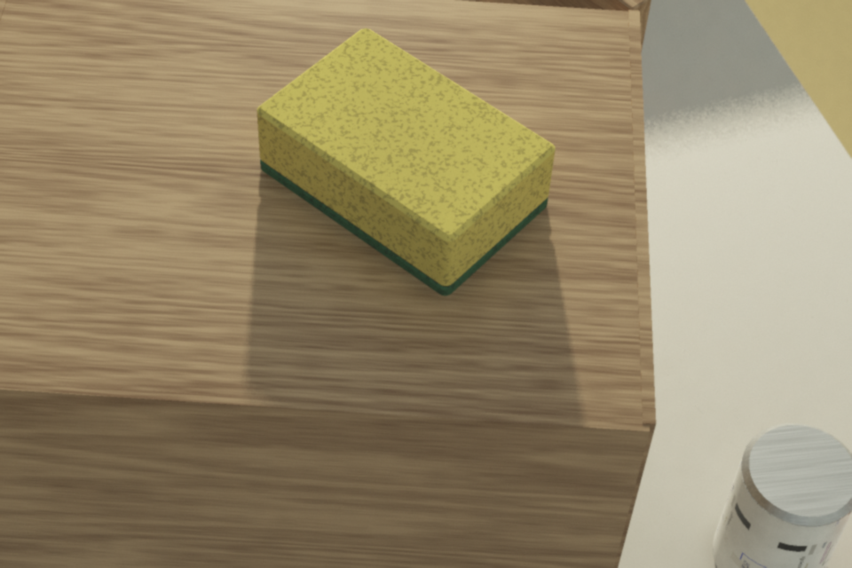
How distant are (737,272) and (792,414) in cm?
13.1

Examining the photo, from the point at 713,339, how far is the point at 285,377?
1.957 feet

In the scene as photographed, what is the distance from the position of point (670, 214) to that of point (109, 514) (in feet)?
2.147

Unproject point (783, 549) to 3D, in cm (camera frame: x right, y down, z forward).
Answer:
(22.1, 16.4, 100.8)

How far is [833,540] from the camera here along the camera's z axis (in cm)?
101.1

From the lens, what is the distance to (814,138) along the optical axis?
1.330 m

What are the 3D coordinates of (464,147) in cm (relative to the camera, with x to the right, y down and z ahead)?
(1.6, -5.8, 69.6)

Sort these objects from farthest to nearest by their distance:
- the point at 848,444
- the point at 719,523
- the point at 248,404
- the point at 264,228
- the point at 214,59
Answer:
the point at 848,444 > the point at 719,523 > the point at 214,59 > the point at 264,228 > the point at 248,404

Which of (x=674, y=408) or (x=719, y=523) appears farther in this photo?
(x=674, y=408)

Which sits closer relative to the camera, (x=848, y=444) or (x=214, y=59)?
(x=214, y=59)

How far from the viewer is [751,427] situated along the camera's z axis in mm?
1153

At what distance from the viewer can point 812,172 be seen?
1306 mm

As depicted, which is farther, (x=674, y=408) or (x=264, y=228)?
(x=674, y=408)

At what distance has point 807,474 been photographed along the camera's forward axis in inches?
39.38

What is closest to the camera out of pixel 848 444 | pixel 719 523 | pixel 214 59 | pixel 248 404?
pixel 248 404

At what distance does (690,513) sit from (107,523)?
49.3cm

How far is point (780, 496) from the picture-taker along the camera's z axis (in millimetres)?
990

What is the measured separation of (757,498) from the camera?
992mm

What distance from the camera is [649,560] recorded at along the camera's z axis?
1084 mm

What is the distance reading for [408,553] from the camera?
0.746 m

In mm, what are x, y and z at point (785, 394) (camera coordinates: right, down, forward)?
(258, 79, 1171)

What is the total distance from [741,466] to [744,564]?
75 millimetres

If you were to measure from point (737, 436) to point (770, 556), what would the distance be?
0.144 m
